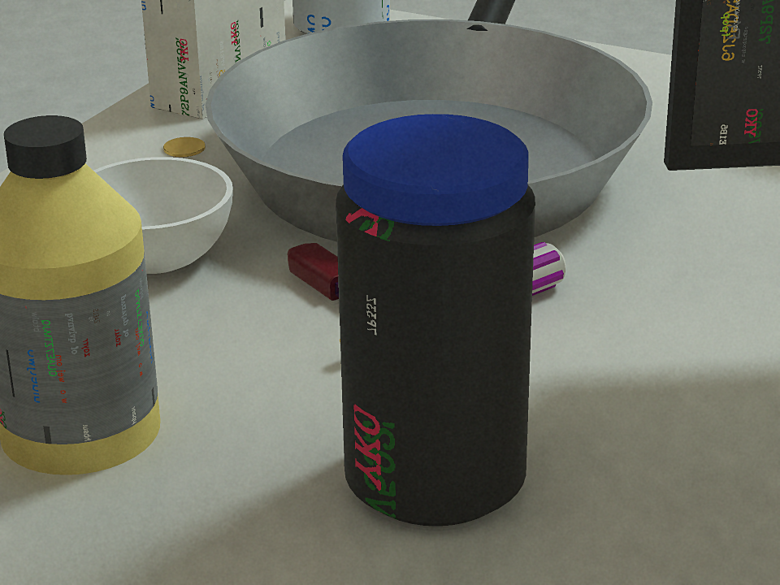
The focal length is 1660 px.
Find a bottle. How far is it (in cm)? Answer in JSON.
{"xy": [71, 309], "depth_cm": 63.4}
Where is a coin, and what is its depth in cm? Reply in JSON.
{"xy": [184, 146], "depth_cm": 94.5}
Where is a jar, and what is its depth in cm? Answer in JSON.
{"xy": [435, 316], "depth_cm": 58.5}
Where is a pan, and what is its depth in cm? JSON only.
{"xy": [426, 73], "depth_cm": 99.6}
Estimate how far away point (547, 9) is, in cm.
379.7
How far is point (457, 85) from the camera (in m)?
0.994
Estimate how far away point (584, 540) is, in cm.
62.9
